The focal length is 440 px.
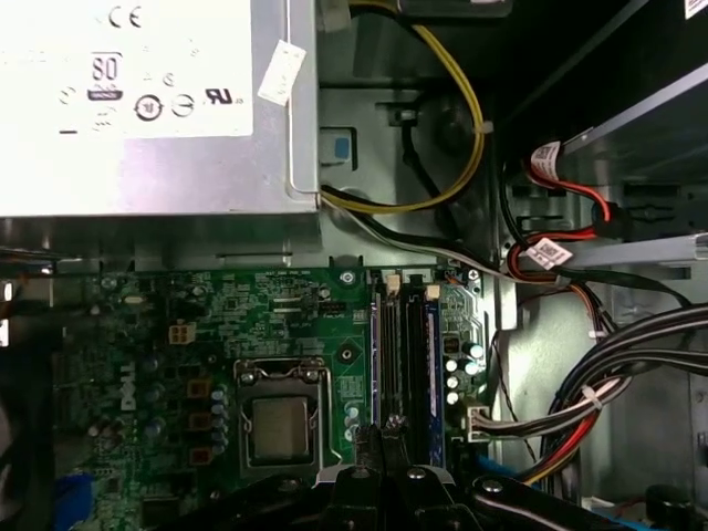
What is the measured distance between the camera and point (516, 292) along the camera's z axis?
0.880ft

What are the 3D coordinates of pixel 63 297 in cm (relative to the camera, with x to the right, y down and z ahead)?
(-14.7, 1.3, 22.1)

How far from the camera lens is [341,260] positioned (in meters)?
0.26

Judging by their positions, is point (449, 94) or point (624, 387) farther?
point (449, 94)

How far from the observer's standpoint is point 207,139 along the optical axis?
0.11 m

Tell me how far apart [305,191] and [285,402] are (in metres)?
0.16

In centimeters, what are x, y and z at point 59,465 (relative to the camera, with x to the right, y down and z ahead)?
(-15.7, 10.4, 23.3)

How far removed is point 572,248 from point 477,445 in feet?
0.39

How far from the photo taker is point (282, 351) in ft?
0.81

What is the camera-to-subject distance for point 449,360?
242 millimetres

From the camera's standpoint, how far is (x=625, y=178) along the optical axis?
248 mm

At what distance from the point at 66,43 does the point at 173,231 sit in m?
0.06

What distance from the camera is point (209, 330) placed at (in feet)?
0.80

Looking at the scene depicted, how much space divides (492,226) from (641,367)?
0.356 ft

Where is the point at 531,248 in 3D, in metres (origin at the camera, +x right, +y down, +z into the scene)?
(0.078, -0.010, 0.190)

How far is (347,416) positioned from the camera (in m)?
0.25

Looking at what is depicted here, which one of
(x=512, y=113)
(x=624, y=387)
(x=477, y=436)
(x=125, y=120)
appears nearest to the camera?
(x=125, y=120)

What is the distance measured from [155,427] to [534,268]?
0.733ft

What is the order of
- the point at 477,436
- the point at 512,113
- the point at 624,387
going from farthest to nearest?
the point at 512,113
the point at 477,436
the point at 624,387

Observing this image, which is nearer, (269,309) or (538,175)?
(538,175)

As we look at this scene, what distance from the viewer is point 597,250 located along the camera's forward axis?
16.4cm

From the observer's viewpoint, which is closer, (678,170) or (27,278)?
(27,278)

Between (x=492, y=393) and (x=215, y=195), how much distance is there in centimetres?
21.7
